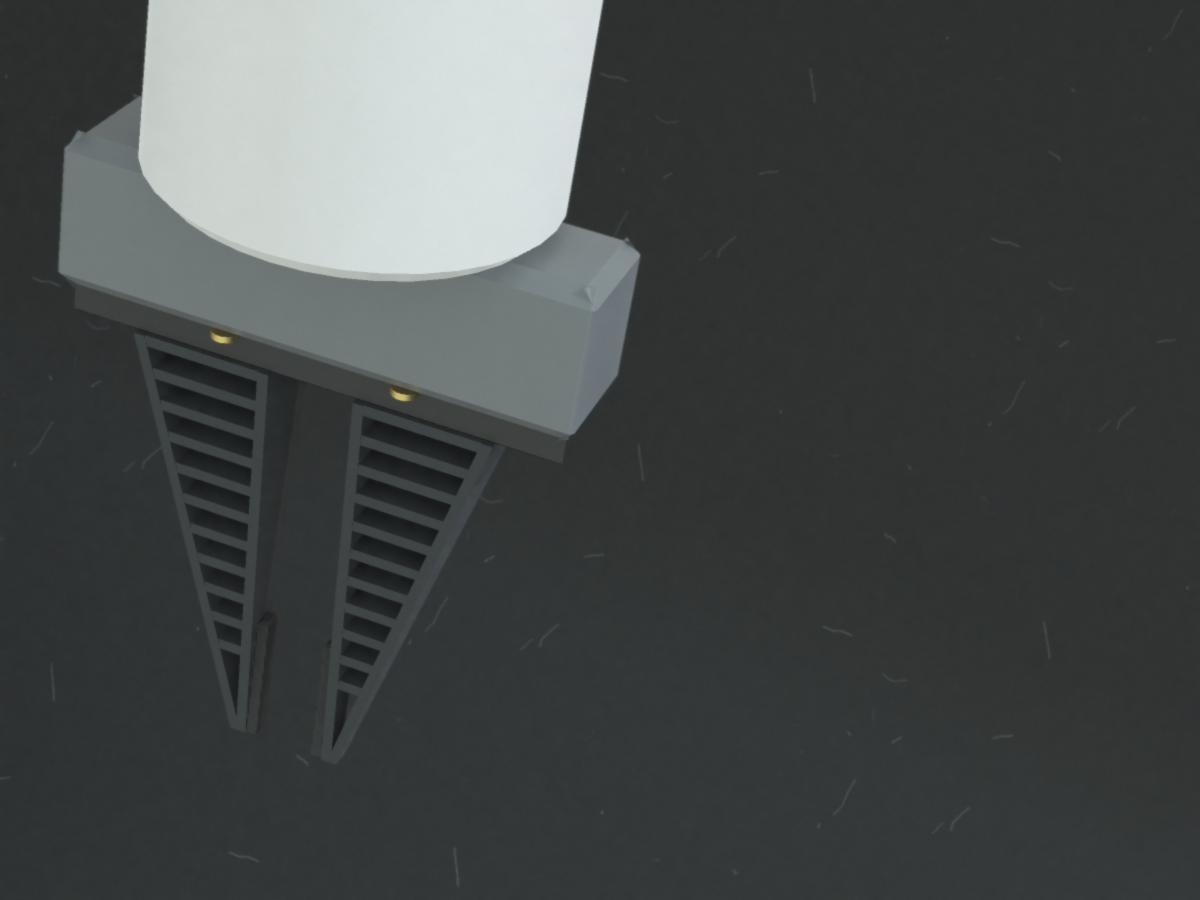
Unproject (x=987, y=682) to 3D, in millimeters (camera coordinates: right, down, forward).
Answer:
(232, 139, 1450)

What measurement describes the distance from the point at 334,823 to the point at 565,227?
1068 millimetres

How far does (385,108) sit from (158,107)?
4.2 centimetres

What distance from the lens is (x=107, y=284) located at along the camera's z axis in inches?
16.53

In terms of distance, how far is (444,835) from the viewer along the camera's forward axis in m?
1.432

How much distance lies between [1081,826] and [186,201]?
1.136 m

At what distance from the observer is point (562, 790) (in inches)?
56.59

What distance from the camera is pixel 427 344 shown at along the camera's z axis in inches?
15.92

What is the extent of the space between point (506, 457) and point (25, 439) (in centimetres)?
29.5

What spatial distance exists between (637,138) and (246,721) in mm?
1088

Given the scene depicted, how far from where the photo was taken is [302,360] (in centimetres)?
41.9

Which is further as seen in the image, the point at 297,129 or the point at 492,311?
the point at 492,311

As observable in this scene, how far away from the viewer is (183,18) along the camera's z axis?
370 millimetres

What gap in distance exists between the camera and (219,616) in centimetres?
45.7

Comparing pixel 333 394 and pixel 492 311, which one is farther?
pixel 333 394

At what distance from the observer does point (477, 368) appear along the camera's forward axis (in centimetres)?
40.3

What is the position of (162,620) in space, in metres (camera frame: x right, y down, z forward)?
(-0.264, 0.103, 1.461)

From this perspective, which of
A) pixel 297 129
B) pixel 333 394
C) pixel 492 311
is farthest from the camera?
pixel 333 394

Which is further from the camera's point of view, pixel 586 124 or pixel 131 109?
pixel 586 124

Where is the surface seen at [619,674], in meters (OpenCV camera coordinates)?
(0.012, 0.135, 1.452)

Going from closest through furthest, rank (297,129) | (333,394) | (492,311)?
(297,129) < (492,311) < (333,394)

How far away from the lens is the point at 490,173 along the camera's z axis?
0.377 meters

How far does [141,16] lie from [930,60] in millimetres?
503
